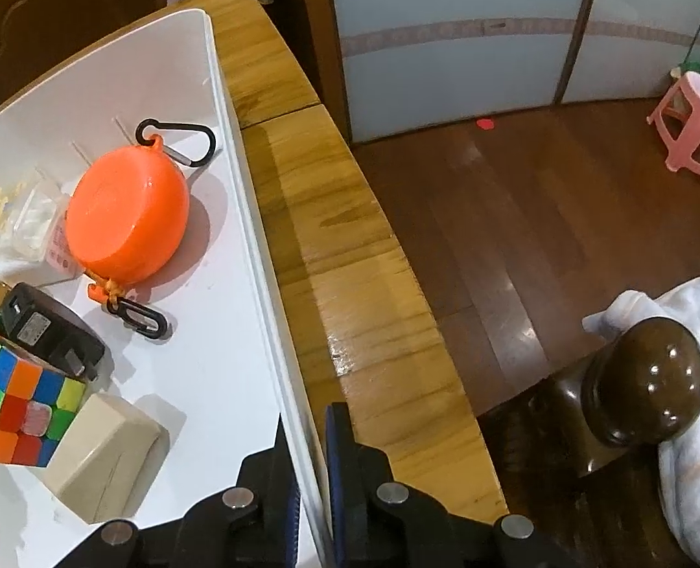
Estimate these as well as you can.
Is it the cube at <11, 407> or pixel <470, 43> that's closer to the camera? the cube at <11, 407>
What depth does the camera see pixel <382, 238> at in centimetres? 20.3 cm
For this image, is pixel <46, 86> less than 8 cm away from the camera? no
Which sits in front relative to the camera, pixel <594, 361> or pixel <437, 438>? pixel <437, 438>
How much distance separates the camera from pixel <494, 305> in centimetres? 87.5 cm
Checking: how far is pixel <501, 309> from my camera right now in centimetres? 86.9 cm
